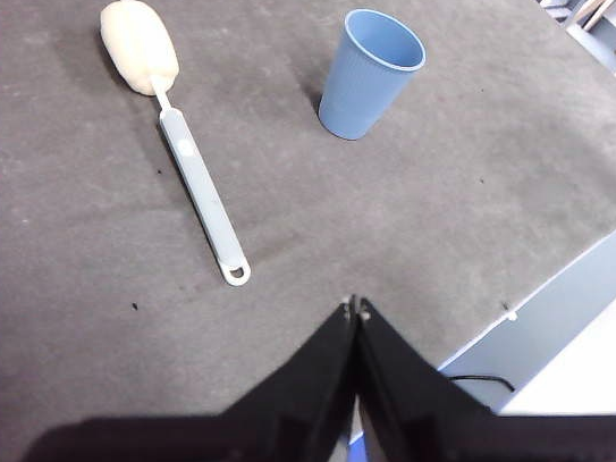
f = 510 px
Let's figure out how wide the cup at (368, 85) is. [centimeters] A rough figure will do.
7
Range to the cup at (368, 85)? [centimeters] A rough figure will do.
46
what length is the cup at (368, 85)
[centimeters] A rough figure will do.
12
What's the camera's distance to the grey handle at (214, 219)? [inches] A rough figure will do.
16
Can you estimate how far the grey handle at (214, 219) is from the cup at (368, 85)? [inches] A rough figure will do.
7
